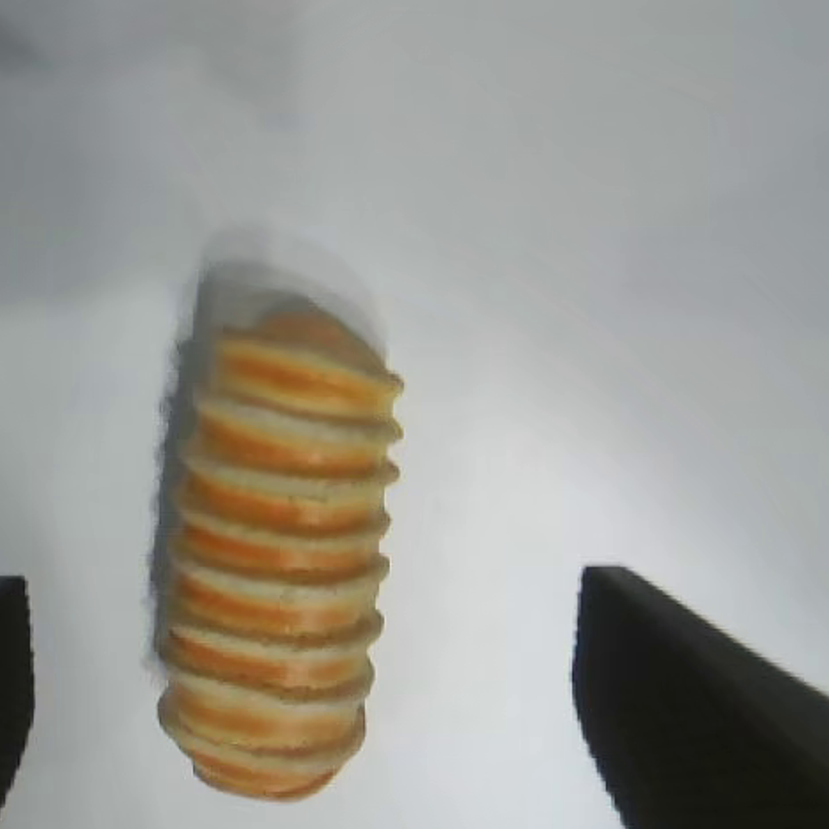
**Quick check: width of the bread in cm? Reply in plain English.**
Side to side, the width of the bread is about 5.0cm.

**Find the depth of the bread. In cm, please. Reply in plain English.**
Along the camera's viewing axis, the bread is 19.7cm out.

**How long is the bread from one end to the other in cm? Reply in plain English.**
Measured end to end, the bread is approximately 11.4cm.

